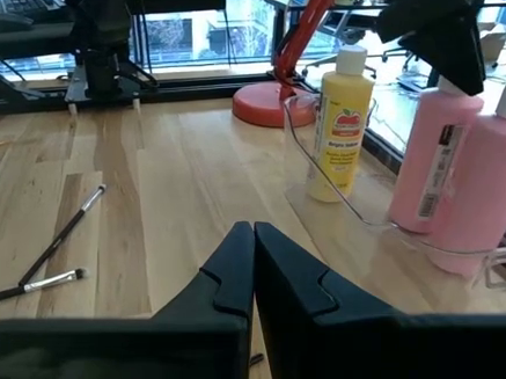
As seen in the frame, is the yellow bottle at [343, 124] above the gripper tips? Yes.
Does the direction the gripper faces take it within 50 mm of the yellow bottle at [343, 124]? No.
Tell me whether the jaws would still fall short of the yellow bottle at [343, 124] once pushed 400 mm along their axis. No.
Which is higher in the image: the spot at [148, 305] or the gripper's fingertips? The gripper's fingertips.
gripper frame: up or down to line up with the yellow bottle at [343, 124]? Down.
